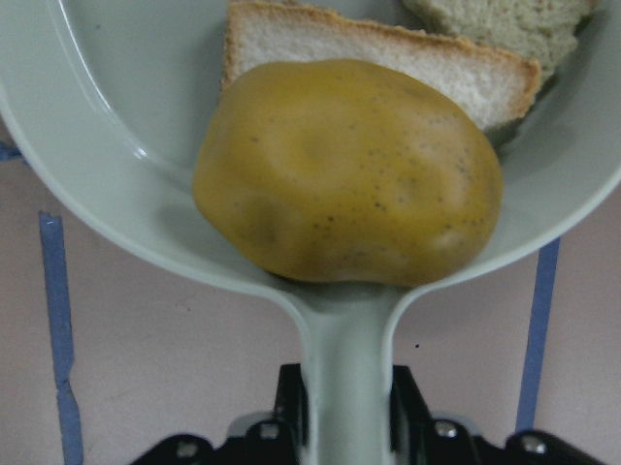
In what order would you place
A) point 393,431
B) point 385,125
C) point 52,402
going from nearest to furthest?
point 385,125, point 393,431, point 52,402

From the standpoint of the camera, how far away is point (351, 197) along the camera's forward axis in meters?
0.114

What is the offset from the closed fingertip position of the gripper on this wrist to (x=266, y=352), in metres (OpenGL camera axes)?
(-0.035, -0.003, -0.067)

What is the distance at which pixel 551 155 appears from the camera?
0.157 metres

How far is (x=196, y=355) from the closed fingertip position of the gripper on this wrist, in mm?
95

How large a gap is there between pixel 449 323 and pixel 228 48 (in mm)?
167

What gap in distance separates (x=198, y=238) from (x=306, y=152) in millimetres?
55

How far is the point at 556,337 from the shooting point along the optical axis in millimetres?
237

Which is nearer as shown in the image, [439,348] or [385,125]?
[385,125]

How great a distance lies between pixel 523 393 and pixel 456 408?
0.037m

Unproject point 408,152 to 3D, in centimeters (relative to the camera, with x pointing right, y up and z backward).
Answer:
(2.5, 2.1, -11.7)

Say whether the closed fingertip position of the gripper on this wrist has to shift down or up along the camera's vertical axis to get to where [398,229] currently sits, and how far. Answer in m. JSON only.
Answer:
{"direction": "up", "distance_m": 0.059}

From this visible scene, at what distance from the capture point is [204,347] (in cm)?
22.4

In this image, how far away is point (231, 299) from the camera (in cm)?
22.0

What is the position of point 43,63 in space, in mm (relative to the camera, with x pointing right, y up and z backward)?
(-88, 56, -147)

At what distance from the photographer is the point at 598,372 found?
0.797ft

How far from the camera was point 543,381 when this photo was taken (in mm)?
242

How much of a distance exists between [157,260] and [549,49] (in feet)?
0.504

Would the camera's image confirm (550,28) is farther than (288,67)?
Yes

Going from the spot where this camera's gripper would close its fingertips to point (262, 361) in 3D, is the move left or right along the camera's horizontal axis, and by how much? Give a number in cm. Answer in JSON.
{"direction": "left", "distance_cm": 3.7}

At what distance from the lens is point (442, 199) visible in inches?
4.61

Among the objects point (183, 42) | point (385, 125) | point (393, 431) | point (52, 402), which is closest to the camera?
point (385, 125)

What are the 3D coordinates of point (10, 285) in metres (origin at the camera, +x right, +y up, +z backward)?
(-0.142, -0.025, -0.211)

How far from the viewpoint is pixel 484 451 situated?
0.110 m

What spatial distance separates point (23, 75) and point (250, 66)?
6.9 centimetres

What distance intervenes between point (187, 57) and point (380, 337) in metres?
0.124

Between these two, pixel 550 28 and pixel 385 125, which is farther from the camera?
pixel 550 28
